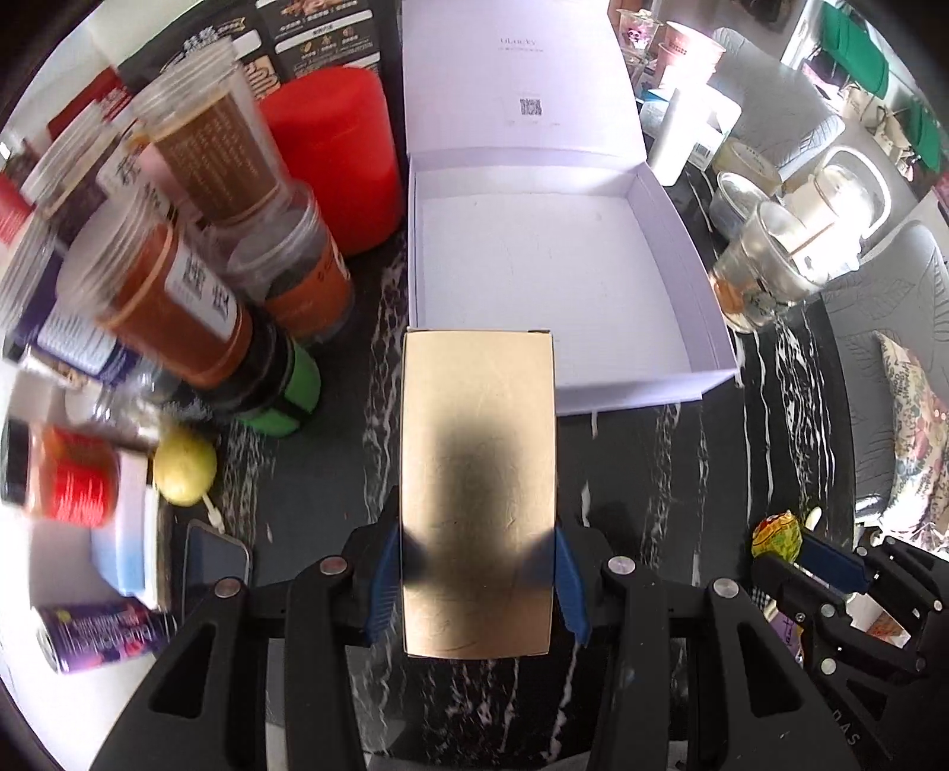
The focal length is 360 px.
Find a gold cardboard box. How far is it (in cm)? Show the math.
Position in the image: (479, 475)
Edge pixels: (400, 493), (556, 496)
Span in pixels = √((556 - 400)² + (496 - 493)²) = 156 px
True span ≈ 4.4 cm
Depth = focal length · true span / span in pixels = 360 · 4.4 / 156 = 10.2 cm
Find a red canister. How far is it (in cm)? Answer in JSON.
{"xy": [338, 154], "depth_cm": 18.9}
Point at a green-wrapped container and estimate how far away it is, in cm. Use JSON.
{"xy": [285, 391], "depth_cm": 20.8}
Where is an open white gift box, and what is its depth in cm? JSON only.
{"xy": [699, 333], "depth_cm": 24.5}
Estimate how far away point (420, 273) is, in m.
0.266
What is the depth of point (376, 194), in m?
0.244
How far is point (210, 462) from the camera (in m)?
0.224
